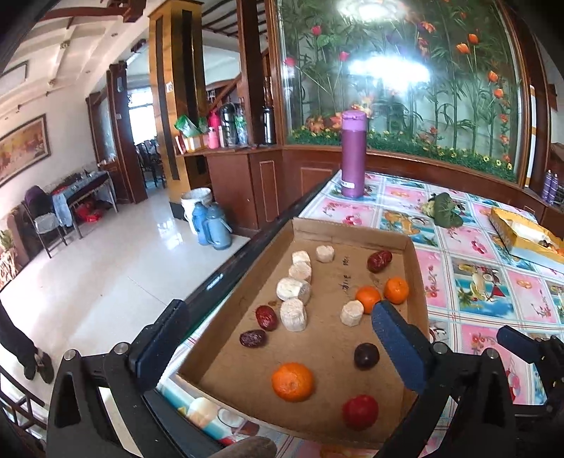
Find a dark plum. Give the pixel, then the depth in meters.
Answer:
[367,355], 0.165 meters

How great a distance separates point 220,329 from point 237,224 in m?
1.624

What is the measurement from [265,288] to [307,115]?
1.376 metres

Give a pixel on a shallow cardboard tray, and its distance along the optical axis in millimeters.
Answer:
(410, 261), 269 millimeters

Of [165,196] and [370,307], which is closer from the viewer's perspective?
[370,307]

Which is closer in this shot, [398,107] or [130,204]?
[398,107]

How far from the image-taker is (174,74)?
1374 millimetres

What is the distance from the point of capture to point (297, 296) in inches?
8.97

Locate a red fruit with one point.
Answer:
[360,411]

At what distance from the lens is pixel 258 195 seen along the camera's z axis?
157.9 centimetres

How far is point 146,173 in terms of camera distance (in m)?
3.572

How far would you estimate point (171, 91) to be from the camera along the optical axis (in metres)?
1.453

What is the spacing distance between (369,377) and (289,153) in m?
1.454

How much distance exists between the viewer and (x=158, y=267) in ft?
4.996

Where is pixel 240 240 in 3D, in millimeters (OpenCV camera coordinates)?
(-327, 23, 1753)

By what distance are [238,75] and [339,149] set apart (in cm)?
107.8

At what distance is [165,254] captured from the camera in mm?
1675

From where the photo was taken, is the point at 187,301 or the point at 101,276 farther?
the point at 101,276

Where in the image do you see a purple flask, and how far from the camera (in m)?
(354, 153), 0.471 m

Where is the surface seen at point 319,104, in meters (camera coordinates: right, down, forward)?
(0.252, -0.876, 1.224)

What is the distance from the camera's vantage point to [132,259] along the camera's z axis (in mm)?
1633

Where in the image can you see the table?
(470, 241)
